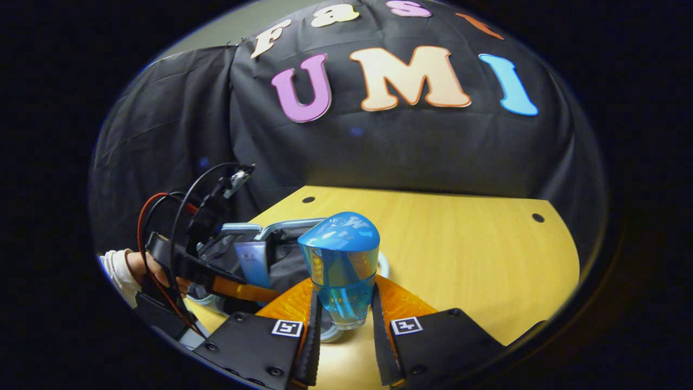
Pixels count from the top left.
[request] Give the depth of the bottle located at [341, 265] relative to the camera. Answer in cm. Reply in plain English.
[reply] Along the camera's viewing axis, the bottle located at [341, 265] is 9 centimetres out.
[request] What's the additional depth of the spot at [414, 147] compared with the spot at [357, 297] in cm? Reply in plain English.
[reply] From the viewpoint, the spot at [414, 147] is farther than the spot at [357, 297] by approximately 46 centimetres.
[request] Camera-wise, the spot at [238, 197] or the spot at [306, 238], which is closer? Reply in plain English.
[reply] Depth-wise, of the spot at [238, 197] and the spot at [306, 238], the nearer is the spot at [306, 238].
